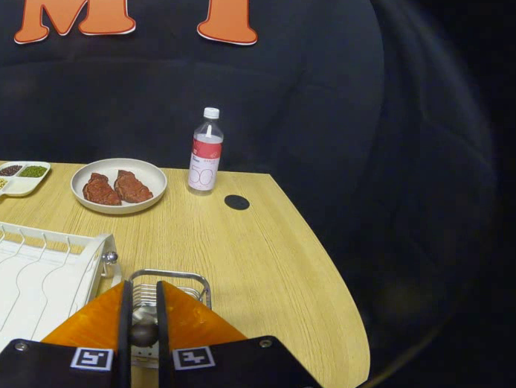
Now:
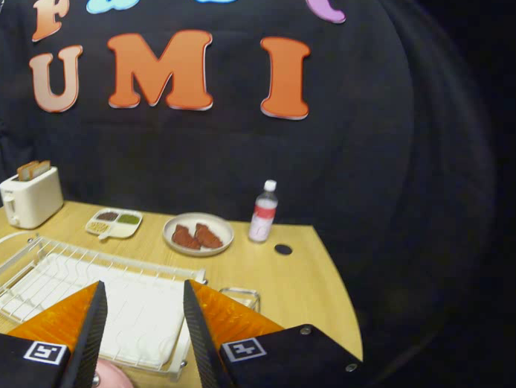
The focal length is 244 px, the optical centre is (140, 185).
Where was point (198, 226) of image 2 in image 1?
[120, 174]
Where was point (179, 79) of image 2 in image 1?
[96, 5]
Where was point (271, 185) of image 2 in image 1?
[213, 113]
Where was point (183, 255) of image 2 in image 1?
[97, 214]
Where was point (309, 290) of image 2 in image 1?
[281, 259]
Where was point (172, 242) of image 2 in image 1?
[83, 196]
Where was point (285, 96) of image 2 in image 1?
[227, 20]
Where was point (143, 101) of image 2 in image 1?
[53, 32]
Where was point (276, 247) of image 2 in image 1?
[227, 199]
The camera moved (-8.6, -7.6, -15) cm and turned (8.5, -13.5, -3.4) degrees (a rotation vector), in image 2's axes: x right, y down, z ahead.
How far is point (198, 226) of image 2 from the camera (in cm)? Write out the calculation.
In image 1: (120, 174)
Lens distortion: too large to triangulate
Estimated depth ≈ 66.0 cm
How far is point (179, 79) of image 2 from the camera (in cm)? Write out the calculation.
In image 1: (96, 5)
Lens distortion: too large to triangulate
Estimated depth ≈ 65.6 cm
